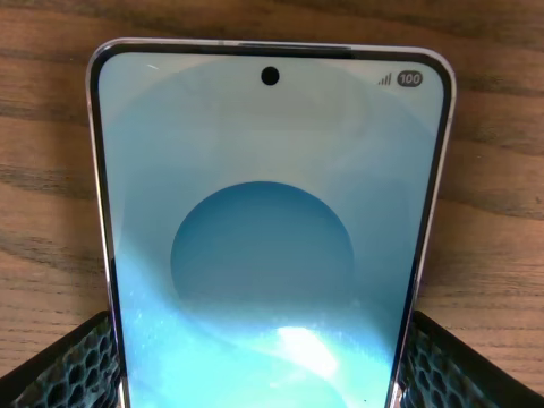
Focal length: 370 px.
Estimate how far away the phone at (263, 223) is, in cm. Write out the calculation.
Real span ≈ 7.1 cm
Opposite edges: (102, 223), (430, 223)
Span in pixels = 430 − 102 = 328 px
Depth = focal length × real span / span in pixels = 370 × 7.1 / 328 = 8.0 cm
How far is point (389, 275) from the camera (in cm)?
8.2
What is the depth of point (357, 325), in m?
0.09
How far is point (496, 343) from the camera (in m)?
0.10
